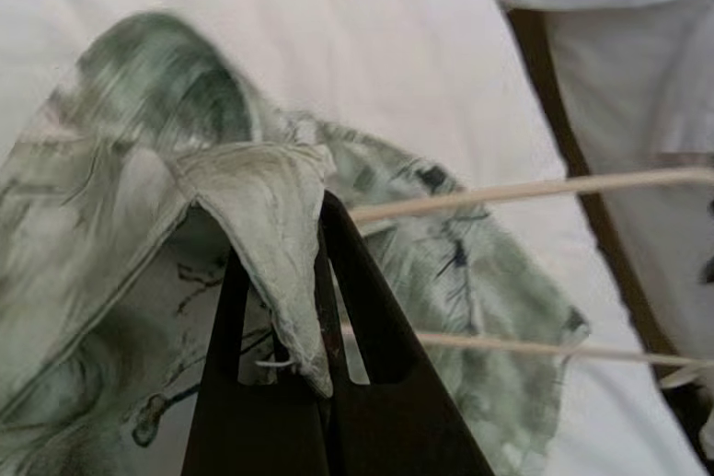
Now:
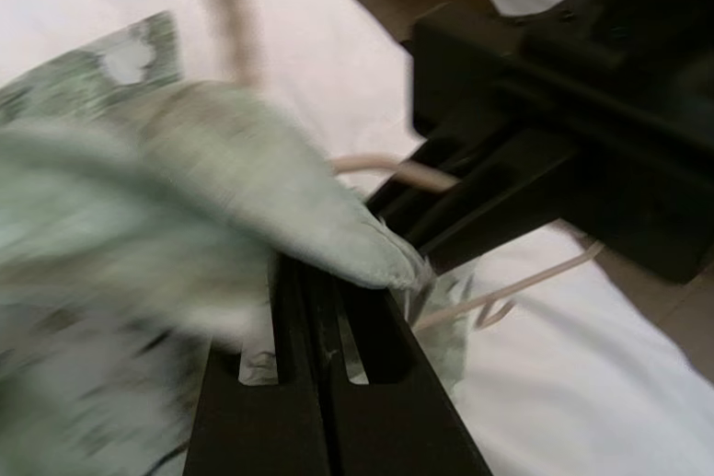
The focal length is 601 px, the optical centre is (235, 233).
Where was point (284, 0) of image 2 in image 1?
[466, 28]
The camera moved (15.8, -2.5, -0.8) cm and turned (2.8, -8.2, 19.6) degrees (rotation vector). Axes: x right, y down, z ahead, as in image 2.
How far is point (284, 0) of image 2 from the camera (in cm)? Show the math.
In image 1: (466, 28)
Lens distortion: small
With the camera's turn undone = (466, 28) rotated by (-2.8, 8.2, -19.6) degrees = (481, -34)
Shift in x = 481 - 284 = 197 px
Pixels from centre = 481 - 235 = 246 px
Depth = (focal length · move right - pixels from centre · move ahead) / shift = (601 · 15.8 - 246 · (-0.8)) / 197 = (9495.8 - (-196.8)) / 197 = 9692.6 / 197 = 49.2 cm
